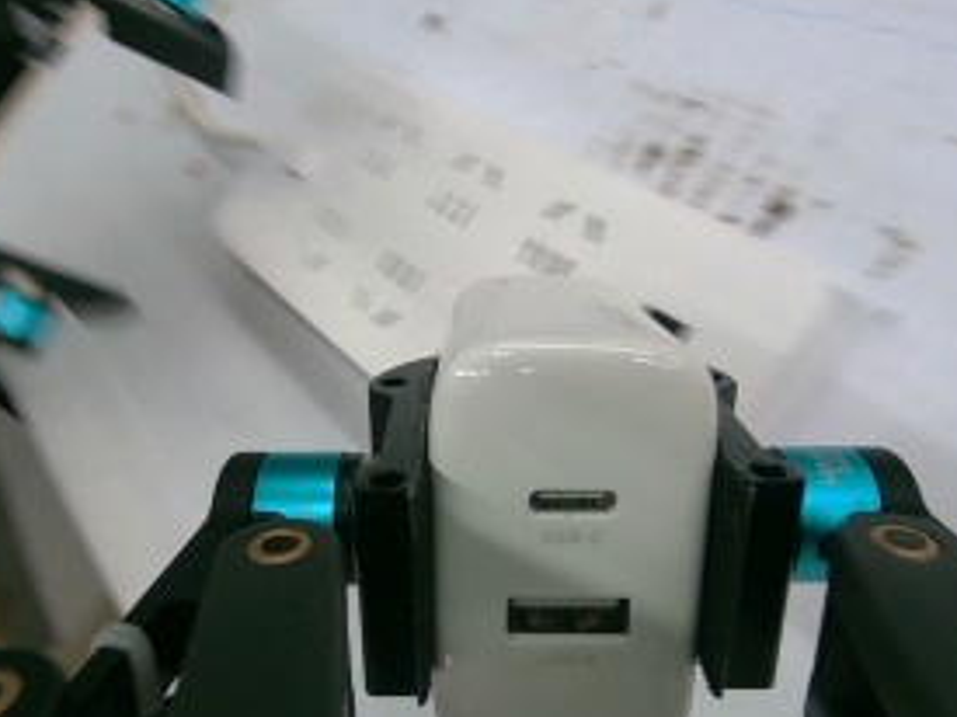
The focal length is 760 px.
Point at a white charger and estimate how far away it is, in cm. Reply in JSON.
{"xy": [572, 398], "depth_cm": 7.7}
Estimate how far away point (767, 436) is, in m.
0.181
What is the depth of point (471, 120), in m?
0.242
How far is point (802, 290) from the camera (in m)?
0.169
